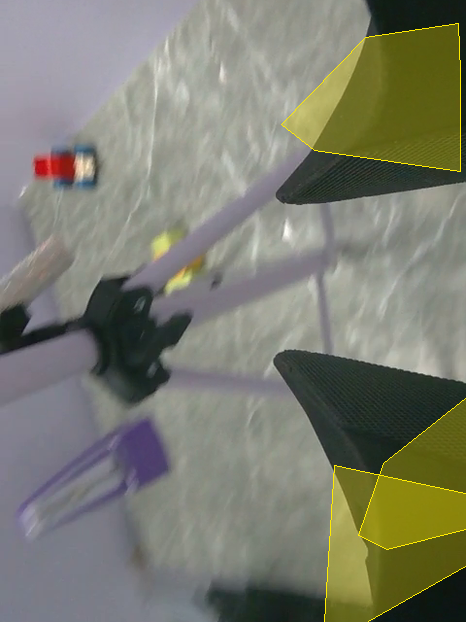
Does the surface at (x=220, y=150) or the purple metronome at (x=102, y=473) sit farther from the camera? purple metronome at (x=102, y=473)
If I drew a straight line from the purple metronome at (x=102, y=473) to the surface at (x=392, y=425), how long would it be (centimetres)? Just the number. 61.2
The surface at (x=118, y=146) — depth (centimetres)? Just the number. 58.3
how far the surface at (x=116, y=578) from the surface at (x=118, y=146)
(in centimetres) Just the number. 73.0
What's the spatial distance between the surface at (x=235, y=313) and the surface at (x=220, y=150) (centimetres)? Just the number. 19.9
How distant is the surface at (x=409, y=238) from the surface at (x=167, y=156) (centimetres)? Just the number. 32.0
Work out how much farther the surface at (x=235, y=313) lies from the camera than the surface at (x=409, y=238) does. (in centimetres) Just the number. 14.7
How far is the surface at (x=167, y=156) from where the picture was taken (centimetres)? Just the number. 53.3
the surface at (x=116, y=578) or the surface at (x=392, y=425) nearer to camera surface at (x=392, y=425)
